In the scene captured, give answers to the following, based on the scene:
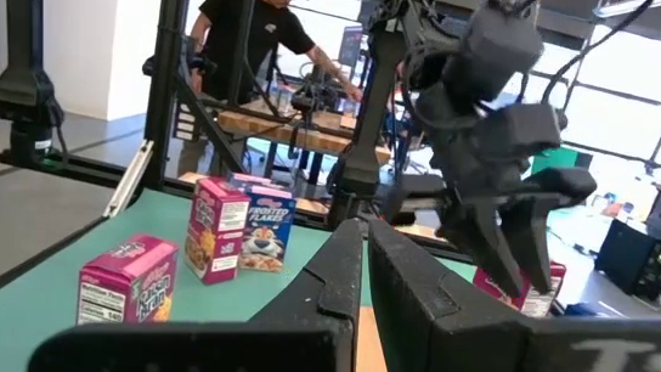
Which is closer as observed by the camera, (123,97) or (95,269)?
(95,269)

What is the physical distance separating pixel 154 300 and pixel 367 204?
1.478 ft

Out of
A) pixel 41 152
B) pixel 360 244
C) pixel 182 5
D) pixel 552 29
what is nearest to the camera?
pixel 360 244

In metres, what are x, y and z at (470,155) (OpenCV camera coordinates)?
(0.116, -0.026, 0.327)

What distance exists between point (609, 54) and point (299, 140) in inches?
99.52

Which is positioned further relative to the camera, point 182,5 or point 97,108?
point 97,108

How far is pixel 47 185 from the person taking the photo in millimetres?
2399

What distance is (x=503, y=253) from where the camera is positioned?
29.2cm

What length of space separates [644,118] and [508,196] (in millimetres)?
3238

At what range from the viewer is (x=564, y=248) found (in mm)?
2587

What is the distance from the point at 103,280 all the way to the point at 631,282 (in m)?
2.594

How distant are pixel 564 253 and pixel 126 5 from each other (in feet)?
11.090

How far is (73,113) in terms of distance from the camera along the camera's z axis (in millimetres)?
2922

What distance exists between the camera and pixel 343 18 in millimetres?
2700

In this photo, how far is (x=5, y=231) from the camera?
5.983 feet

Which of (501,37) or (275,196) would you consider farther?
(275,196)

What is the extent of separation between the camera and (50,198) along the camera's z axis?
2225 millimetres

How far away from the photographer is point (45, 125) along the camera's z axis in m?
0.698

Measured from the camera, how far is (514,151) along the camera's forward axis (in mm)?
297

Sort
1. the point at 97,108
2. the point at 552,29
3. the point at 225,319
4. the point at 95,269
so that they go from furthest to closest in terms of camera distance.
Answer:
the point at 97,108 → the point at 552,29 → the point at 225,319 → the point at 95,269

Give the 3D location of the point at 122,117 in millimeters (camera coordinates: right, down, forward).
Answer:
(-1606, -531, 3078)

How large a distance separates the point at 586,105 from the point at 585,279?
1363 millimetres

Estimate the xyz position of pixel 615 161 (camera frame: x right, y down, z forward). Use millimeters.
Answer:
(2086, -182, 2854)
